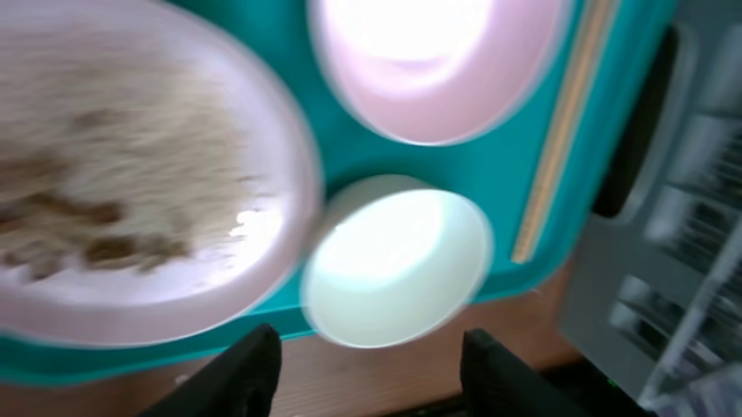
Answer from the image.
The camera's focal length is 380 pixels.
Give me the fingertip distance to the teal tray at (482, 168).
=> ~19.8cm
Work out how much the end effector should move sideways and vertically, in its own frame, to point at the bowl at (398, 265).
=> right by 2.0cm, then down by 8.8cm
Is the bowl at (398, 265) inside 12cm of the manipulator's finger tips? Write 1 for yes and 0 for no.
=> 0
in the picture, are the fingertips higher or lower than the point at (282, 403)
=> higher
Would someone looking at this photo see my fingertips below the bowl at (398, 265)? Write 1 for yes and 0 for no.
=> 1
